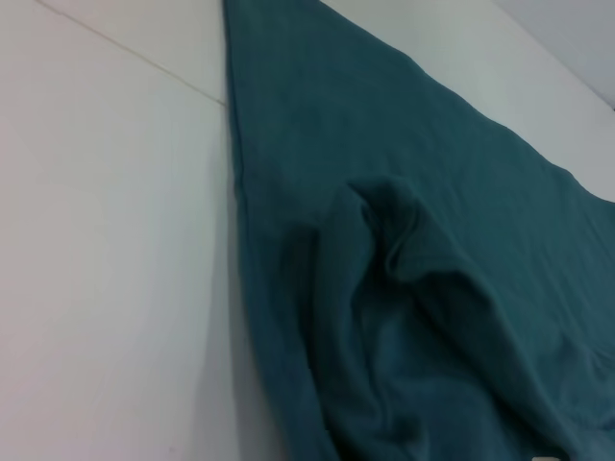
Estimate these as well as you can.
How far from the camera would you say the spot at <478, 223> is, in centimetres? Round it.
42
What distance is the spot at <586, 141> from the camera at, in centimetres? Round it.
77
From the camera's point of view, is the spot at <43, 435> more than 20cm away? True or false?
false
Estimate the camera's range to the spot at <317, 374>. [centimetres] Round it.
24
Tell me whether the spot at <436, 118> is closer to the camera than the spot at <311, 250>. True or false?
false
The spot at <344, 299> — depth, in centimetres? Round it.
25
